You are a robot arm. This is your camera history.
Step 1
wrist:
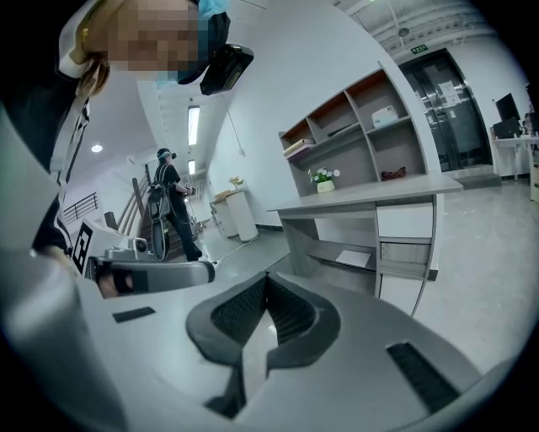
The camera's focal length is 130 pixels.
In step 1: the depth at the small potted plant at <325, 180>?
0.90 m
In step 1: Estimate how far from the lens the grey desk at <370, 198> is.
0.37 m
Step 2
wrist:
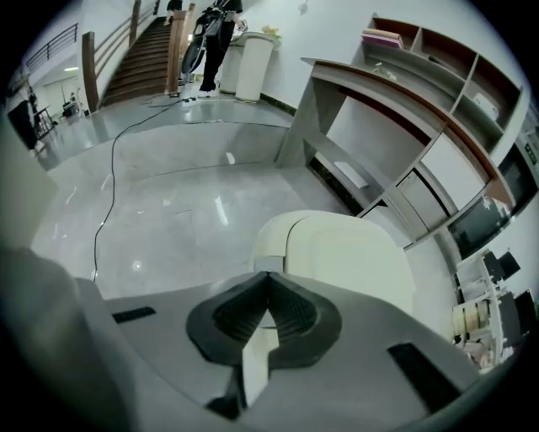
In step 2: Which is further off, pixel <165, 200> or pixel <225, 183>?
pixel <225, 183>
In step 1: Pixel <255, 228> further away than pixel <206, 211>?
no
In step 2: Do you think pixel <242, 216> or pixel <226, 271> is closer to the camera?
pixel <226, 271>
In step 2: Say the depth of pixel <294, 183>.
0.90 m
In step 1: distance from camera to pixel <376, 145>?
0.58 m
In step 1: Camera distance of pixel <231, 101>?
1.68 m
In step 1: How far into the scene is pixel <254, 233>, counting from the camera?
1.93 m
